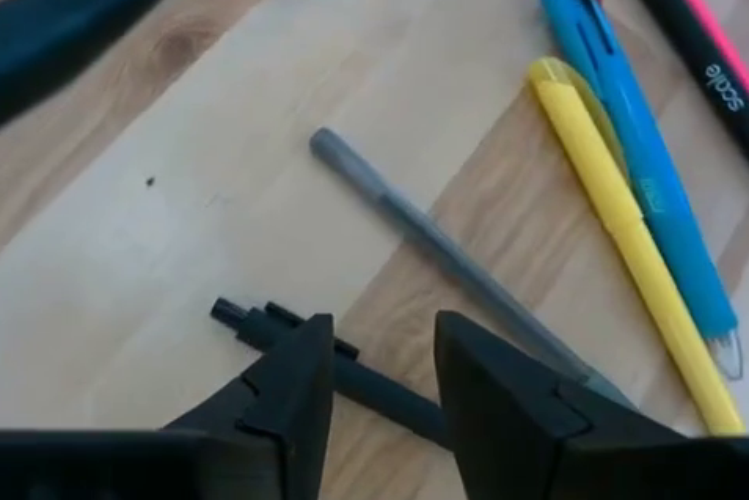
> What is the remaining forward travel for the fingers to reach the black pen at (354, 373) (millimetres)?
Looks like 27 millimetres.
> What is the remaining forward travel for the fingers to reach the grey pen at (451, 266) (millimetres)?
Looks like 51 millimetres.
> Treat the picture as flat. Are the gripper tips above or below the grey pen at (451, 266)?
In the picture, the gripper tips are below the grey pen at (451, 266).
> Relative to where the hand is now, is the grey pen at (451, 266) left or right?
Right, no doubt.
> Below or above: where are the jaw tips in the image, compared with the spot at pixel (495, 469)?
In the image, the jaw tips are above the spot at pixel (495, 469).
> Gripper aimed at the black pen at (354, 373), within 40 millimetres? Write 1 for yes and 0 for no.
1
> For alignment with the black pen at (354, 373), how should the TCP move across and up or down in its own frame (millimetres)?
The gripper should go 7 millimetres left and 27 millimetres down.
